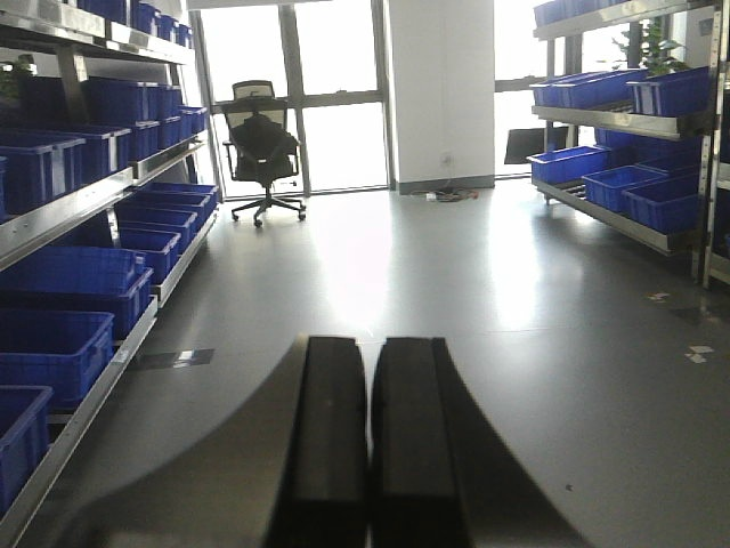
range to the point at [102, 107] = 2.30 metres
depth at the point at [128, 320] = 1.97 metres
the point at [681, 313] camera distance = 2.33 metres
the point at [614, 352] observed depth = 2.06 metres
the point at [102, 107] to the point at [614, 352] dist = 2.20 metres
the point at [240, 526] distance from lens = 0.06 metres
